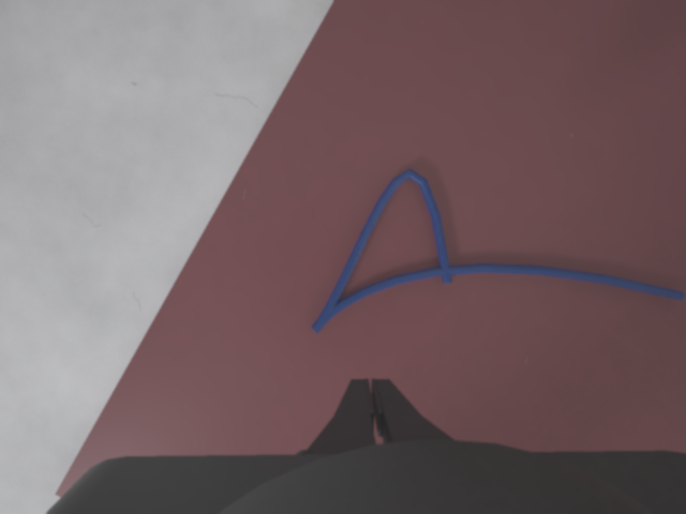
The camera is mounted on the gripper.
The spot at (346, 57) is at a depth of 7.7 inches.
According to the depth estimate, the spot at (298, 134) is 7.9 inches from the camera.
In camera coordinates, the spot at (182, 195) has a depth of 8.0 inches.
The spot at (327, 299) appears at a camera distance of 8.2 inches.
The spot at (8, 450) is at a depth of 8.4 inches.
